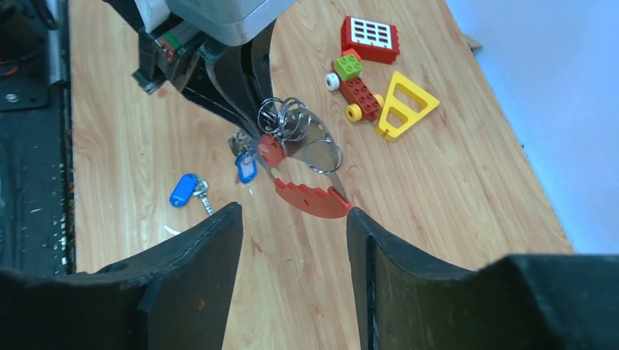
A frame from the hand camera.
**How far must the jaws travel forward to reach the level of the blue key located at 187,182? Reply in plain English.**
The blue key located at 187,182 lies ahead of the gripper tips, along the gripper axis, by 17.0 cm.

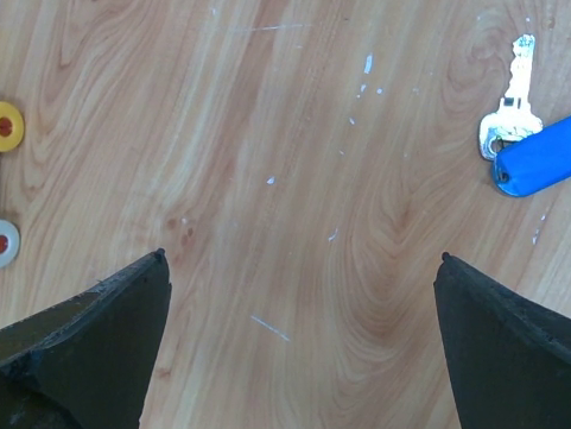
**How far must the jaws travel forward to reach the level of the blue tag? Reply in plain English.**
The blue tag lies ahead of the gripper tips, along the gripper axis, by 6.4 cm.

